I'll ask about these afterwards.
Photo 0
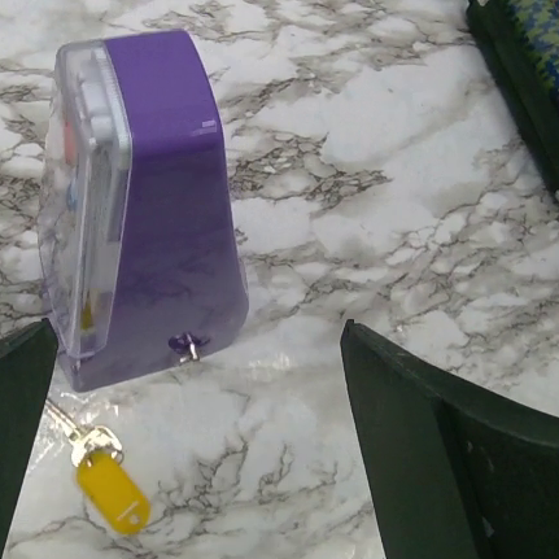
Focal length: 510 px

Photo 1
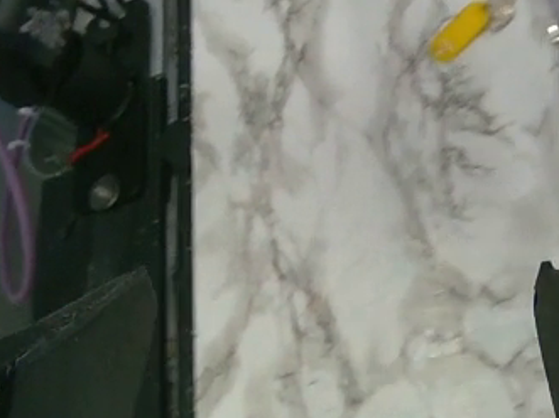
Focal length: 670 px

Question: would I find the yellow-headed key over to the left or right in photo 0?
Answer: left

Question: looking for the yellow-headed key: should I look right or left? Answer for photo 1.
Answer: right

